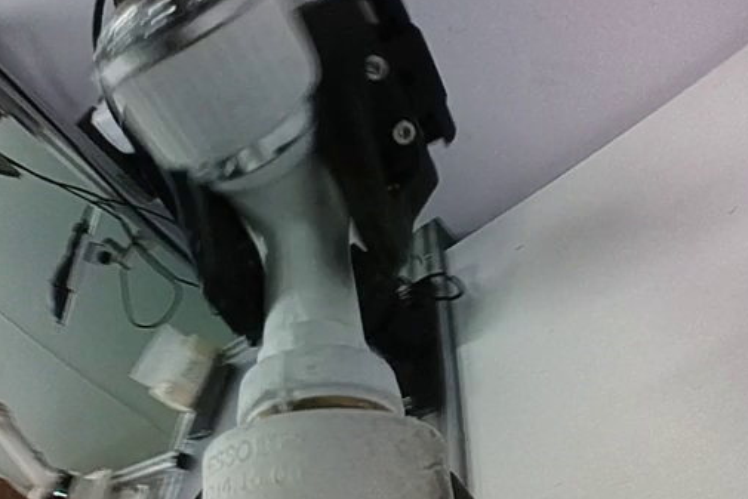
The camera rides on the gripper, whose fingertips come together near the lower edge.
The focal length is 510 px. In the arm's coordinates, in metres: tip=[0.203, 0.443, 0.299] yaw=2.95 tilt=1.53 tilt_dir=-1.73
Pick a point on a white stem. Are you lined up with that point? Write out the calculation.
White stem: pixel (329, 484)
Where the gripper would land if lowered vertically: below the image
Gap right in the image ≈ 0.020 m
Gap up in the image ≈ -0.021 m (as if seen from straight overhead; perspective puts the point's pixel above the landing spot)
Image right, in the arm's axes = (cos(yaw), sin(yaw)) = (cos(2.95), sin(2.95)) = (-0.982, 0.190)
Image up, in the arm's axes = (-sin(yaw), cos(yaw)) = (-0.190, -0.982)
Move = gap right × image right + gap up × image up = 0.020 × (-0.982, 0.190) + (-0.021) × (-0.190, -0.982) = (-0.016, 0.024) m
New position = tip + move = (0.203, 0.443) + (-0.016, 0.024) = (0.187, 0.467) m
Length of the move = √((-0.016)² + 0.024²) = 0.029 m
Lined up (within 0.02 m)? 0.029 ≥ 0.02, so no
